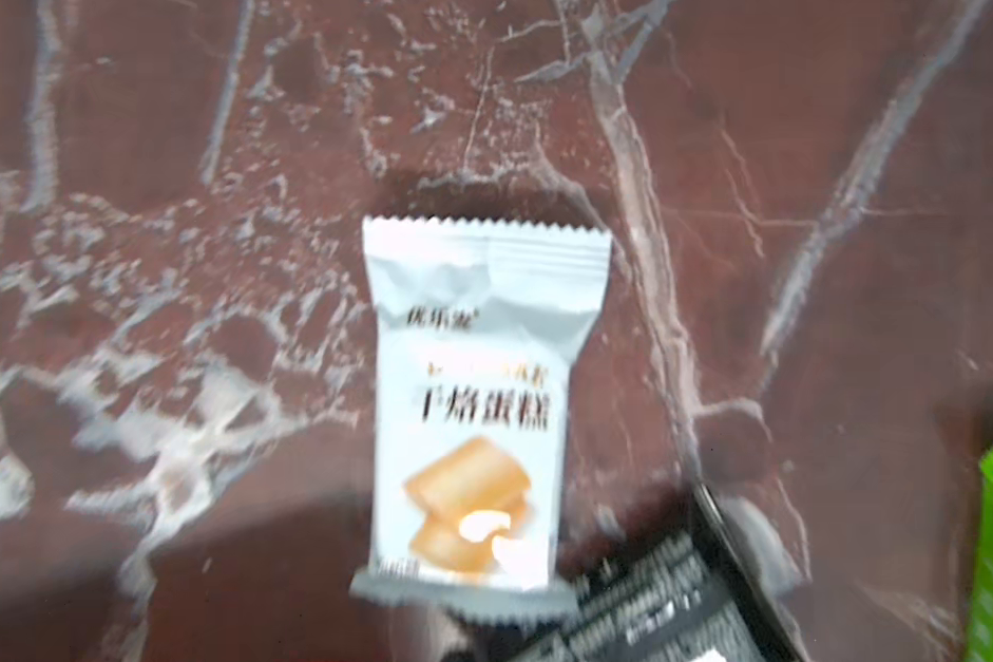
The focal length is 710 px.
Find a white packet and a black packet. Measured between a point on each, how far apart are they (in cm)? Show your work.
White packet: pixel (485, 292), depth ≈ 16.1 cm
Black packet: pixel (675, 609), depth ≈ 17.1 cm
Gap in the image plane ≈ 8.5 cm
Depth gap = 17.1 − 16.1 = 1.0 cm
Distance = √(gap in the image plane² + depth gap²) = √(8.5² + 1.0²) = 8.6 cm
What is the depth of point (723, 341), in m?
0.173
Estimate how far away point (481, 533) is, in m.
0.167
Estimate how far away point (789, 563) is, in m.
0.183
